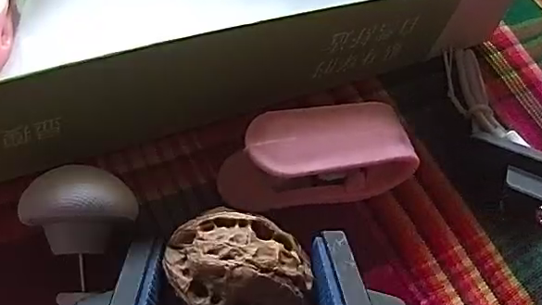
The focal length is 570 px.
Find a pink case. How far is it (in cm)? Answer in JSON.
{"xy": [321, 153], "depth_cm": 12.9}
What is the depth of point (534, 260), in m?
0.146
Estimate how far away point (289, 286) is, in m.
0.105
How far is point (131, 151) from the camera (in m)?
0.146
